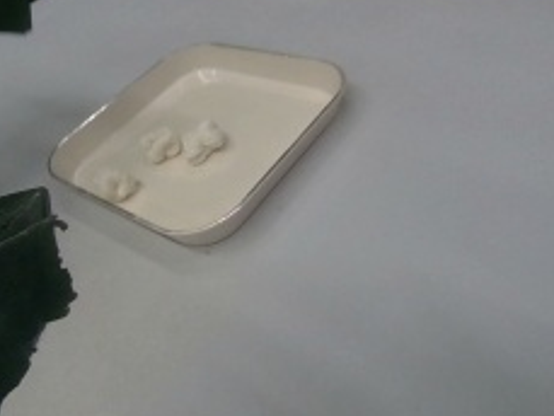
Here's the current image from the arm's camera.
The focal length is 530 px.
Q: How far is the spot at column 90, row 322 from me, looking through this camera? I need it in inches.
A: 9.8 inches
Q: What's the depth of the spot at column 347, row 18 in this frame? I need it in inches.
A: 15.4 inches
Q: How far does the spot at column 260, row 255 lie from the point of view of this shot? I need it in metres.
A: 0.253 metres
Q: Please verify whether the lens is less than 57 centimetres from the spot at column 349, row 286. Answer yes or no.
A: yes
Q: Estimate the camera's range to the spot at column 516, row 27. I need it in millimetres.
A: 331 millimetres
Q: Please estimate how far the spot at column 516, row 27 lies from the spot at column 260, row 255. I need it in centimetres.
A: 22.4 centimetres
